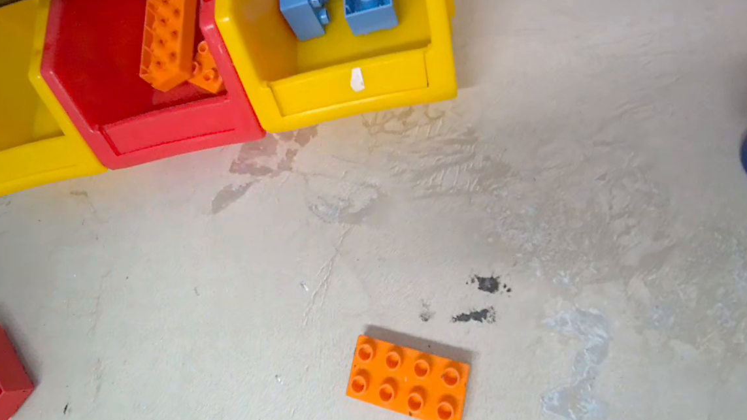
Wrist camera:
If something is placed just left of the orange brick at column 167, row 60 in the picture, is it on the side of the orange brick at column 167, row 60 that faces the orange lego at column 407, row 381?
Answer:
no
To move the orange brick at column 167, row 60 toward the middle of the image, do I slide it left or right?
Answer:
right
